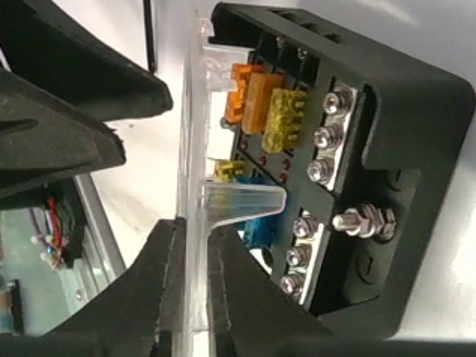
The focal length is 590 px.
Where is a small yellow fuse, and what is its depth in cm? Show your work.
Position in the image: (286, 114)
Edges: (277, 152), (290, 90)
Size in the image = sqrt((290 - 277)**2 + (152 - 90)**2) = 63 px
Physical size ~ 1.9 cm
Distance = focal length * physical size / size in the image = 590 * 1.9 / 63 = 17.8 cm
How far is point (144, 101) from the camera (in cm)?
25.9
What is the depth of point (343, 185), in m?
0.153
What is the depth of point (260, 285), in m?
0.098
